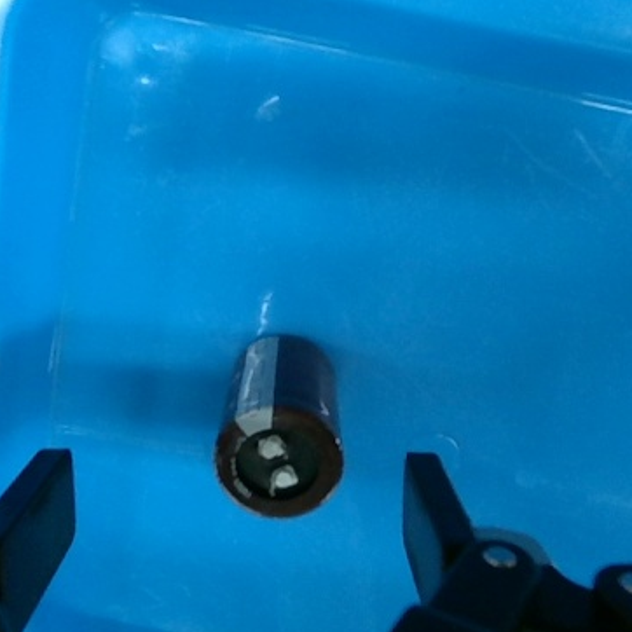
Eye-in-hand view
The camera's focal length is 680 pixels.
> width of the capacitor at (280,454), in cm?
2.6 centimeters
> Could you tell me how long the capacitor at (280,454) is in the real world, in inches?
1.9 inches
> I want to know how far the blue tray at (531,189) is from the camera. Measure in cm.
17.9 centimeters
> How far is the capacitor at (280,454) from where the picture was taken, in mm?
155 millimeters
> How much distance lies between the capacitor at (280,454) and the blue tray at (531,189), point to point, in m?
0.094 meters
